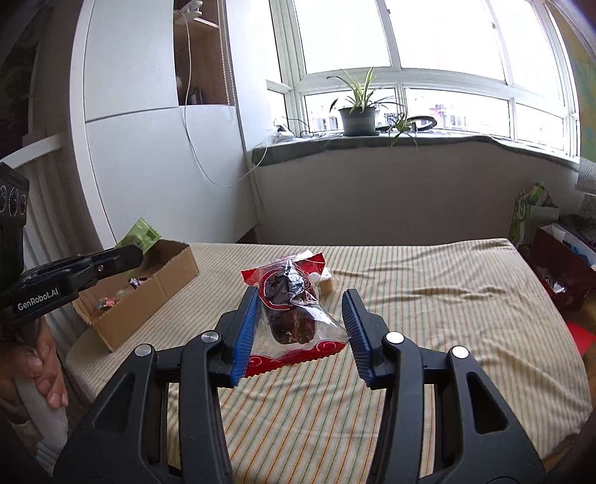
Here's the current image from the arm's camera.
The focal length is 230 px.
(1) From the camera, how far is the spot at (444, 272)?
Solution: ~0.319 m
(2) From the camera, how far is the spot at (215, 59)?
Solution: ~0.677 m
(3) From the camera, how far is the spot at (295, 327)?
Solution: ~0.104 m
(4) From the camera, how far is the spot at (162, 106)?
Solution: ~0.472 m
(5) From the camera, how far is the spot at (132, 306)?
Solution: ~0.280 m
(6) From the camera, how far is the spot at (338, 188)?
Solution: ~0.807 m
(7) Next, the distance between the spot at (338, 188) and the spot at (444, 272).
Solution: ~0.549 m
